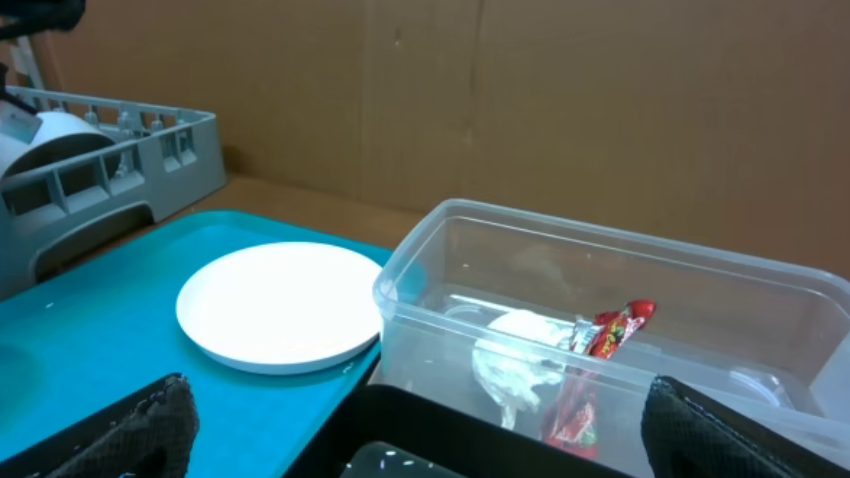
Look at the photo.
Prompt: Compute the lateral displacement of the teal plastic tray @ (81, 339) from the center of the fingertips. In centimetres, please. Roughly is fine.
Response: Left: 27 cm.

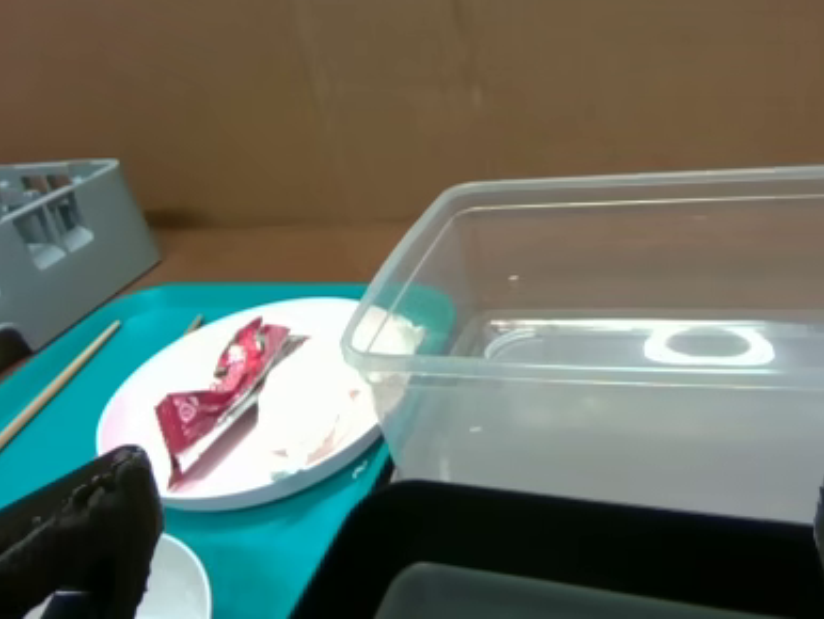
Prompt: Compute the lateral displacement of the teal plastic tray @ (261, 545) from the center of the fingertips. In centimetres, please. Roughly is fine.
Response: Left: 11 cm.

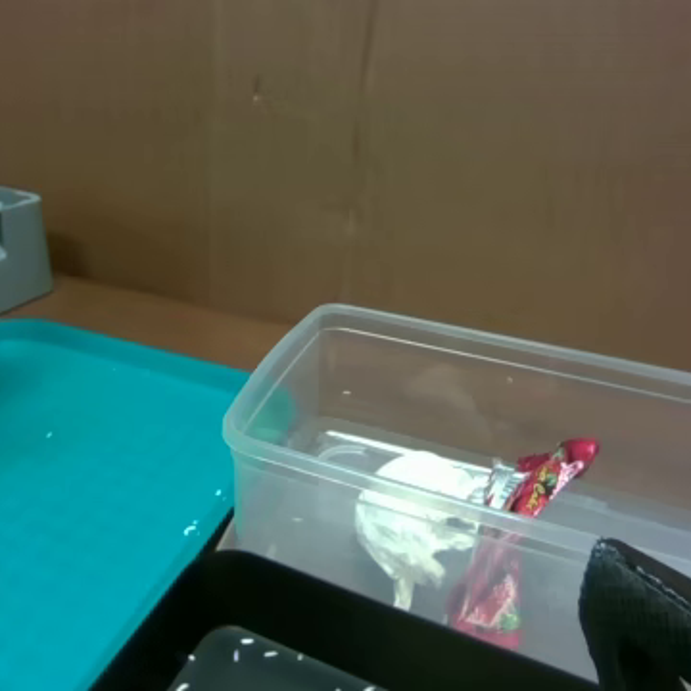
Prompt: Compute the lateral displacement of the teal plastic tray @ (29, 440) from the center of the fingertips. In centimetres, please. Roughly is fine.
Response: Left: 18 cm.

